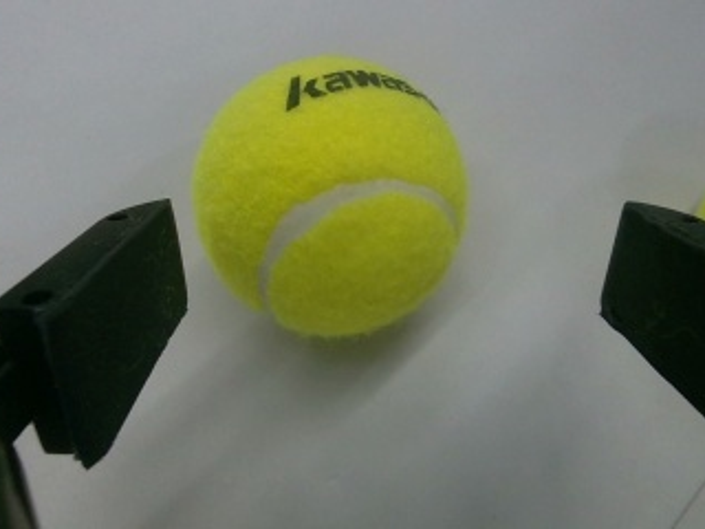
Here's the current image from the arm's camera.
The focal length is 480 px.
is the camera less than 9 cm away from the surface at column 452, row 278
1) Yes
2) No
2
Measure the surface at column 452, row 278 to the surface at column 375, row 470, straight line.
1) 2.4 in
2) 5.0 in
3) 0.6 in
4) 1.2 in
1
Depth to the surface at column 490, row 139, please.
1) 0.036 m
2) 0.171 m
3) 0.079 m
2
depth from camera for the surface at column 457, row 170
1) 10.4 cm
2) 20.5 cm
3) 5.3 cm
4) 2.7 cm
1
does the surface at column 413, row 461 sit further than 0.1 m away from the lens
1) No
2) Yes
2
